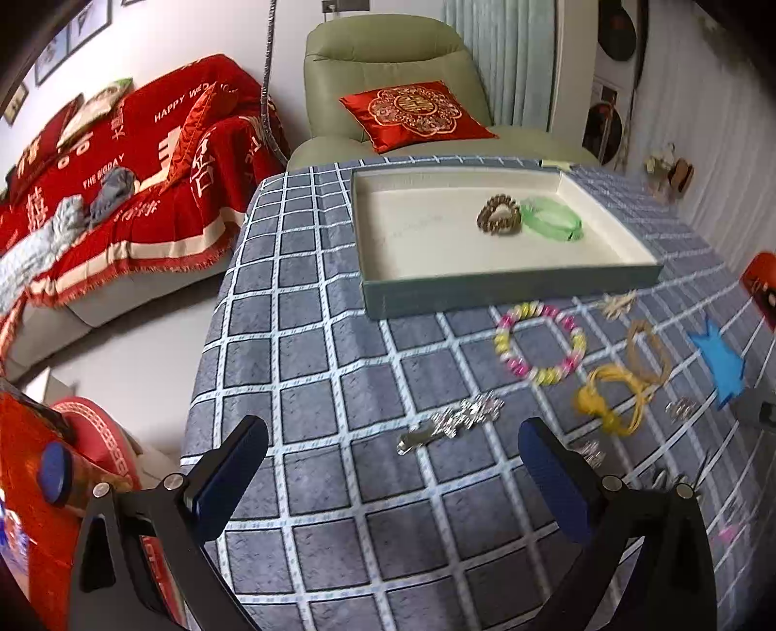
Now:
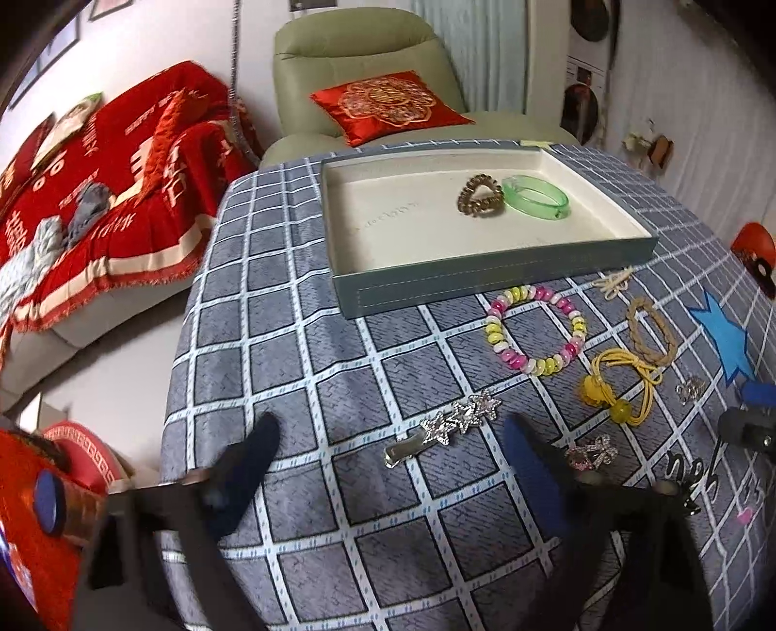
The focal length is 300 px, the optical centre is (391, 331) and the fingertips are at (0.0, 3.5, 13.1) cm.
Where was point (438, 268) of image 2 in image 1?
[456, 281]
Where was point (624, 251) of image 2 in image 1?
[630, 276]
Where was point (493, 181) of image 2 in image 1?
[512, 201]
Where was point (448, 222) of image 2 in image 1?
[468, 238]
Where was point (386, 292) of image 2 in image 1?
[408, 299]
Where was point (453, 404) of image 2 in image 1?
[461, 402]
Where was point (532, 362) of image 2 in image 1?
[534, 371]
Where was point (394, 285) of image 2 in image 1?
[415, 294]
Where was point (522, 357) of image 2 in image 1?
[525, 366]
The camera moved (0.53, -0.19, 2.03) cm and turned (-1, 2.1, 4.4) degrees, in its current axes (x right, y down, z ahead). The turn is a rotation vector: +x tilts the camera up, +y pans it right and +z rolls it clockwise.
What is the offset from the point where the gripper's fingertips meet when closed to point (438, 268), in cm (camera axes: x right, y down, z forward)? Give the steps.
Same point in image 1: (456, 281)
Lens distortion: small
With the camera's turn undone = (456, 281) rotated by (1, -2.1, -4.4) degrees = (441, 272)
Parallax in y = 272 − 268 = 4 px, too small to triangulate
Estimated depth ≈ 16.3 cm
Right of the camera ≈ 2.6 cm
Down from the camera ≈ -3.6 cm
Offset = (right, down, depth) − fingertips = (2.6, -3.6, 16.3) − (0.0, 3.5, 13.1) = (2.6, -7.1, 3.2) cm
Between the fingers? no
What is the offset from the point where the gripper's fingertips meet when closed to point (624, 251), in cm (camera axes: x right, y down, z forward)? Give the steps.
Same point in image 1: (630, 276)
Lens distortion: significant, but it mostly cancels in the depth
With the camera's turn undone = (630, 276) rotated by (1, -2.1, -4.4) degrees = (608, 255)
Parallax in x = 608 − 624 = -16 px
Pixels from centre = 608 − 391 = 217 px
Depth = (focal length × move right − pixels from centre × move ahead) ÷ parallax = (300 × 0.53 − 217 × 2.03) ÷ (-16) = (159 − 440.51) ÷ (-16) = -281.51 ÷ (-16) = 17.6 cm
Right of the camera ≈ 18.3 cm
Down from the camera ≈ -6.3 cm
Offset = (right, down, depth) − fingertips = (18.3, -6.3, 17.6) − (0.0, 3.5, 13.1) = (18.3, -9.8, 4.5) cm
Between the fingers? no
